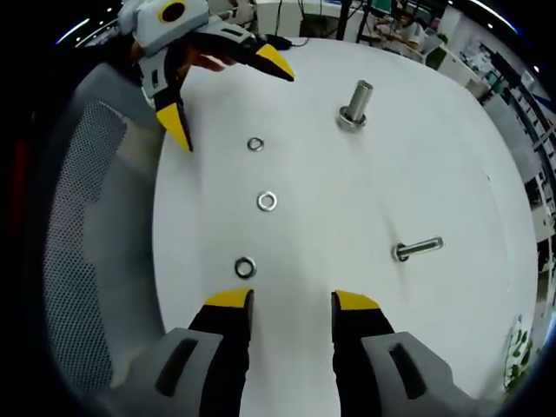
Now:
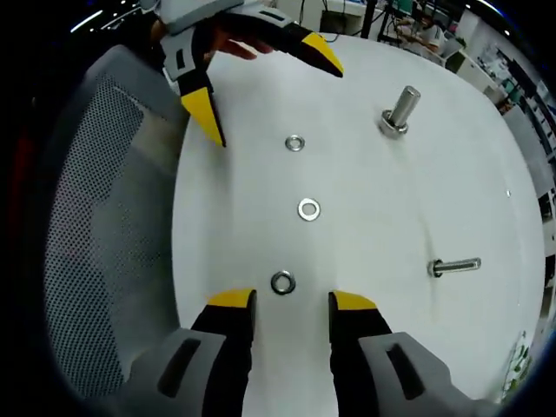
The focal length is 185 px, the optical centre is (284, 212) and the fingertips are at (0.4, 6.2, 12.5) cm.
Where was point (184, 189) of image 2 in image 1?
[163, 193]
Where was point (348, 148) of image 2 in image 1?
[306, 144]
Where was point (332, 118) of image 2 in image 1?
[291, 118]
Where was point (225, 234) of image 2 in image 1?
[197, 229]
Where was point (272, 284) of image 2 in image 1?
[236, 270]
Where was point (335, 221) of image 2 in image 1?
[295, 211]
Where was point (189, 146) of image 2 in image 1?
[168, 153]
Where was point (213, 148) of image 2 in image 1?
[185, 154]
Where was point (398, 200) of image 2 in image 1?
[355, 188]
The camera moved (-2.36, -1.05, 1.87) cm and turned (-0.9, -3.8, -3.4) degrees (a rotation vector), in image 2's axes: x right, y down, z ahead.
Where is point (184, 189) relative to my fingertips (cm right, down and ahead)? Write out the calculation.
In image 1: (163, 193)
Lens distortion: too large to triangulate
Depth by eye ≈ 16.1 cm
Right of the camera ≈ -9.8 cm
Down from the camera ≈ -2.2 cm
Offset = (right, down, depth) - fingertips = (-9.8, -2.2, 16.1) - (0.4, 6.2, 12.5) = (-10.2, -8.4, 3.6) cm
If I closed now, would that point be between the fingertips? no
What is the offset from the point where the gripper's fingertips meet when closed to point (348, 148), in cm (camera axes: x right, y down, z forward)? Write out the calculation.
In image 1: (306, 144)
Lens distortion: too large to triangulate
Depth by eye ≈ 17.1 cm
Right of the camera ≈ 6.5 cm
Down from the camera ≈ -6.5 cm
Offset = (right, down, depth) - fingertips = (6.5, -6.5, 17.1) - (0.4, 6.2, 12.5) = (6.1, -12.7, 4.6) cm
If I closed now, would that point be between the fingertips? no
